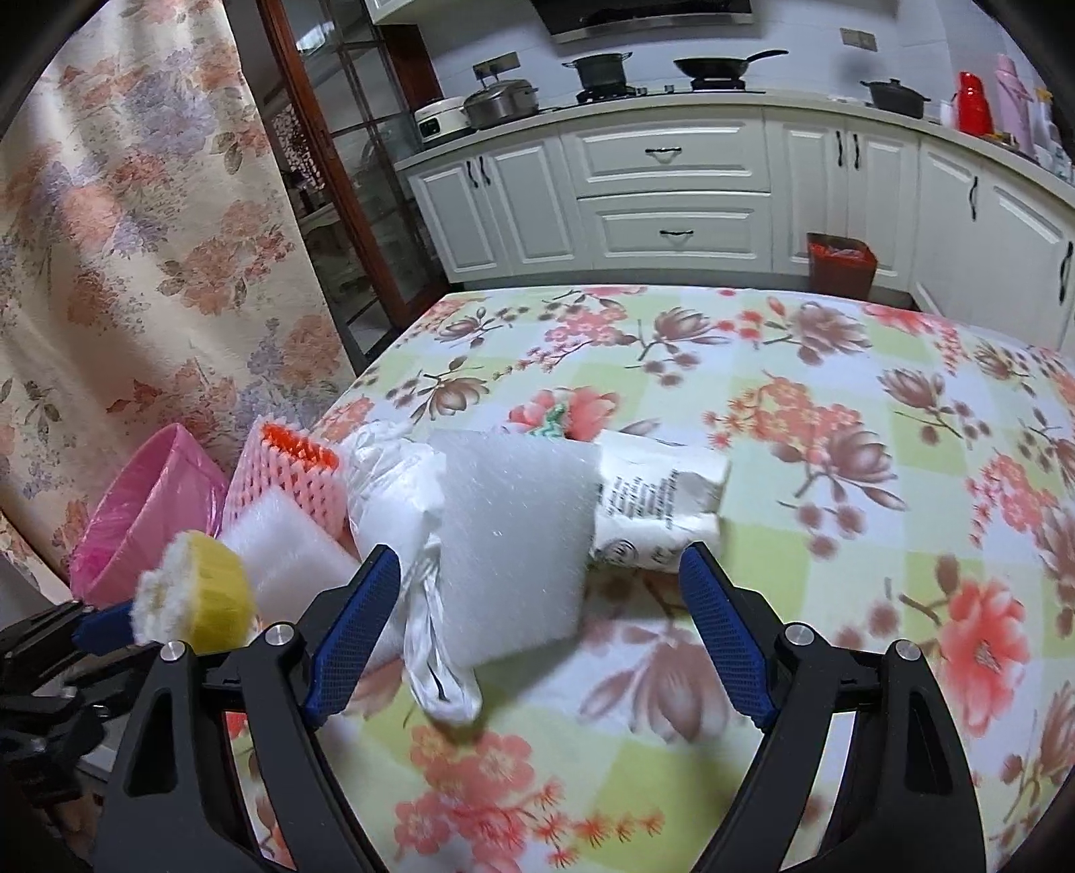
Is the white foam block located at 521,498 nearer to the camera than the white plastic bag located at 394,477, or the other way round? The white foam block
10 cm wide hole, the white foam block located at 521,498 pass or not Yes
